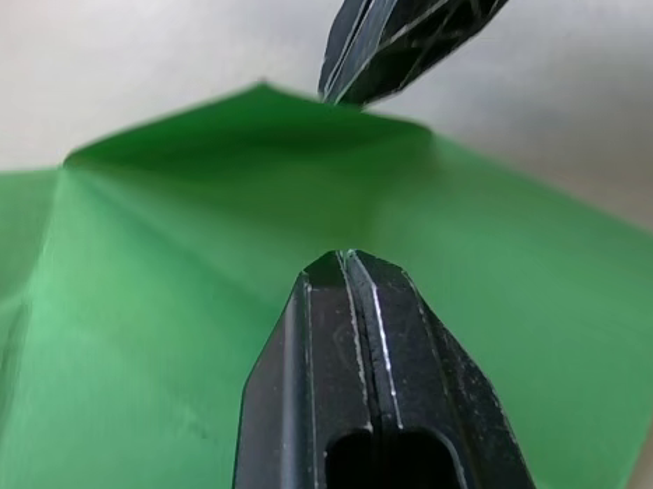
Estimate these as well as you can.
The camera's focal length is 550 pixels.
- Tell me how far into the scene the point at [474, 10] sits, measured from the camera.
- 4.5 in
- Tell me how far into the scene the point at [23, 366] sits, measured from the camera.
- 3.8 in
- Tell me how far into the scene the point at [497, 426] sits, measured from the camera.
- 2.4 in
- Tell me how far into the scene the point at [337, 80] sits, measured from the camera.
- 4.7 in
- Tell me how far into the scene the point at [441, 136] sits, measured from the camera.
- 5.5 in
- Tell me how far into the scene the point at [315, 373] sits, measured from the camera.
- 2.4 in
